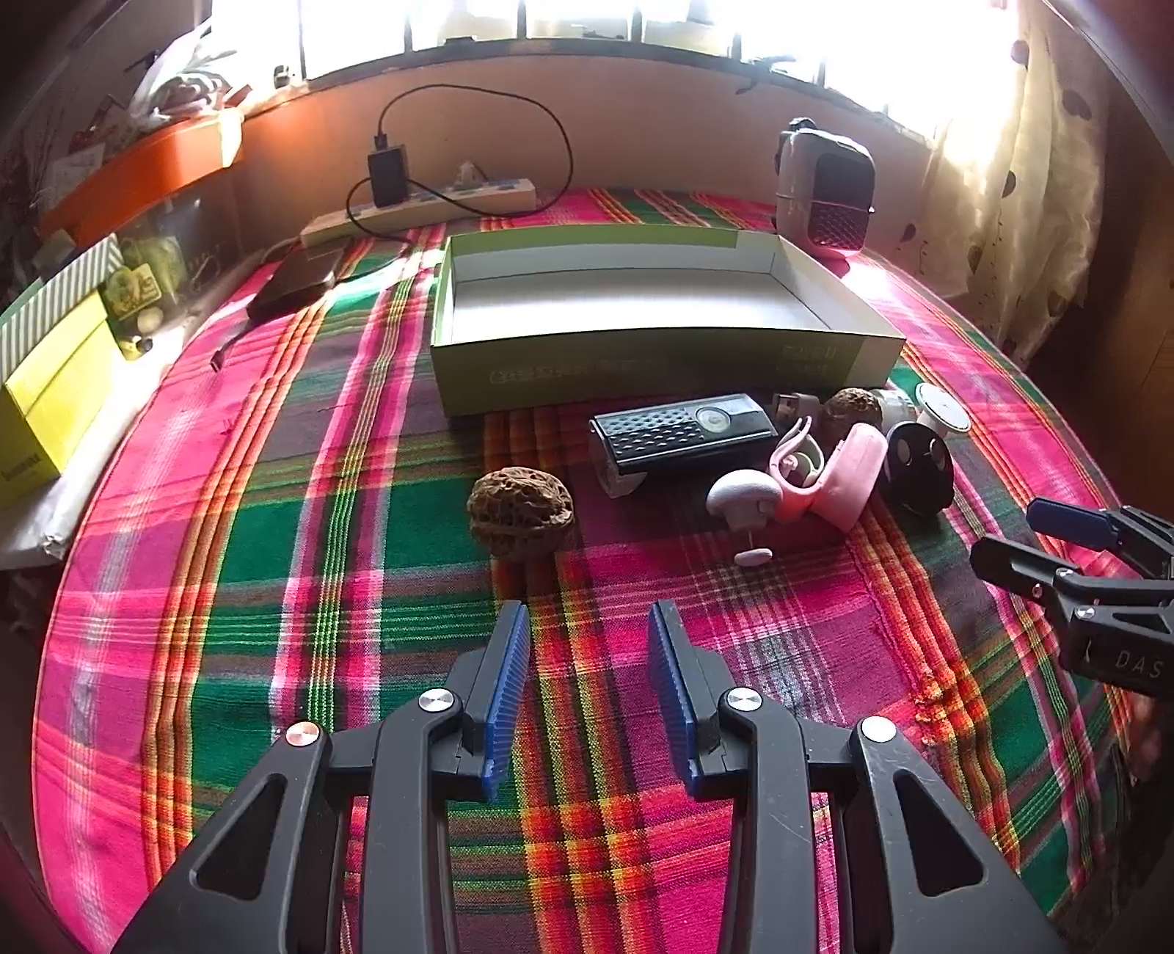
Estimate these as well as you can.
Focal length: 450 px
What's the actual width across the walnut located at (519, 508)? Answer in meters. Looks like 0.031 m.
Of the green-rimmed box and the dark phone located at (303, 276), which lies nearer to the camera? That's the green-rimmed box.
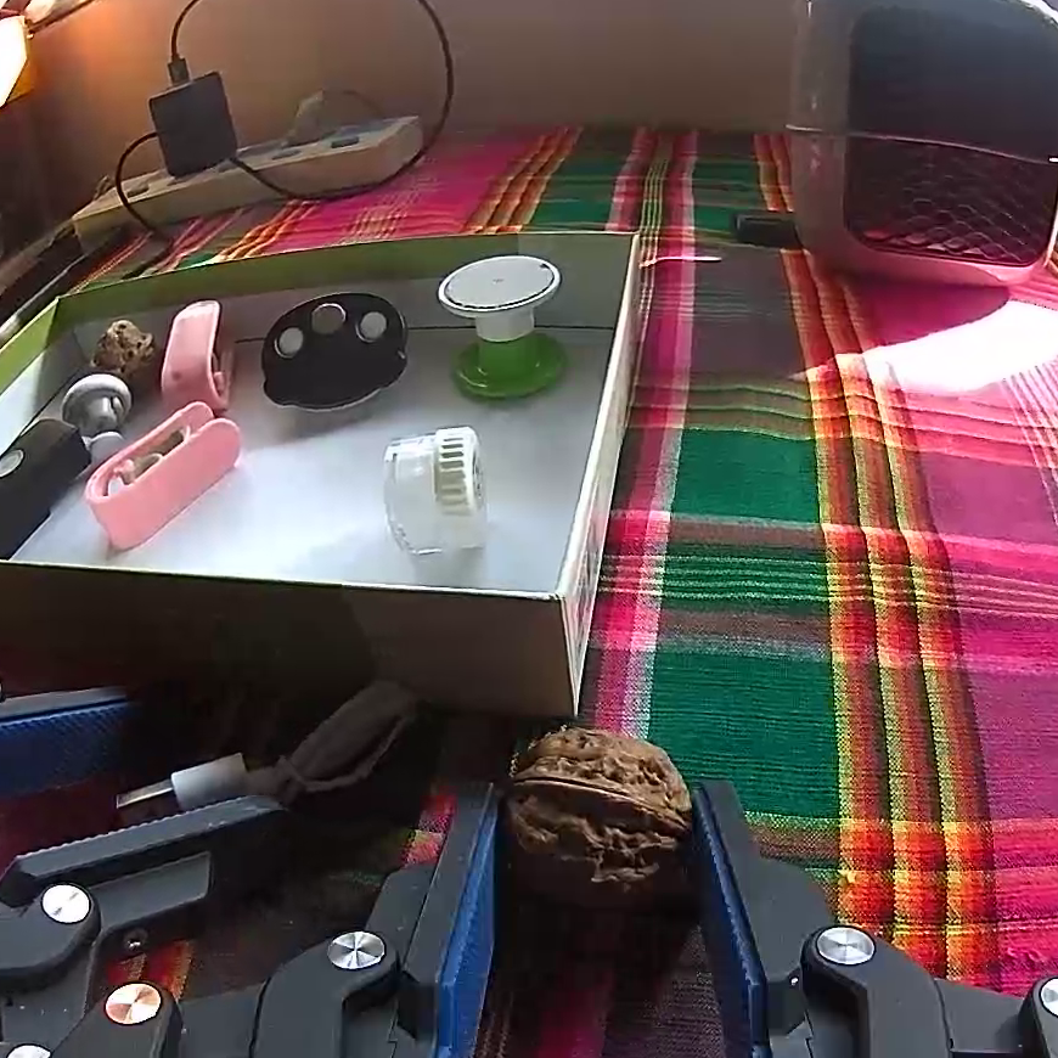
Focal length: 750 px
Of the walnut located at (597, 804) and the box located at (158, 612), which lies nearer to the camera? That's the walnut.
